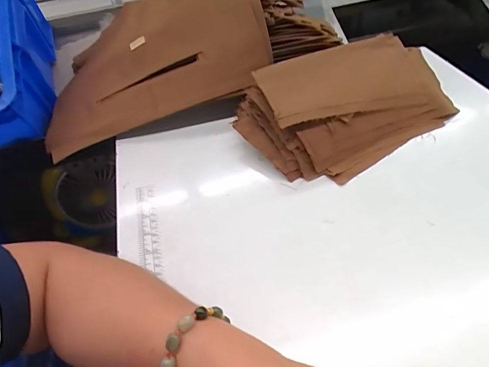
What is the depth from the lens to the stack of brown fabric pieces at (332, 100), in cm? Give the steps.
Edges: (254, 148), (420, 50)
Physical size parallel to the image plane ~ 25.4 cm
Apparent size = sqrt((420 - 254)**2 + (148 - 50)**2) = 193 px
Focal length ~ 350 px
Distance from the camera = focal length * physical size / apparent size = 350 * 25.4 / 193 = 46.1 cm
